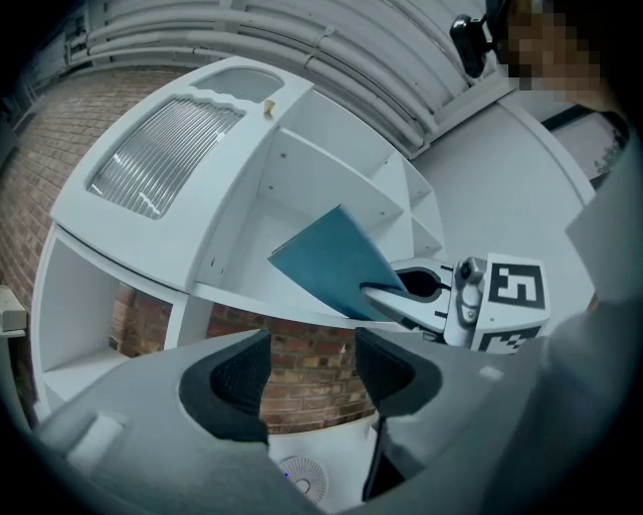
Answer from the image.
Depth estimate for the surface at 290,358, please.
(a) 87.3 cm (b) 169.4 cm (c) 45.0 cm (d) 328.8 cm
(c)
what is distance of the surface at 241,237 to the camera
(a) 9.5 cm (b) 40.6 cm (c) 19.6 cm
(b)
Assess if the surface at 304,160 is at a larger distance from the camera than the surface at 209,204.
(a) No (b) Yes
(b)
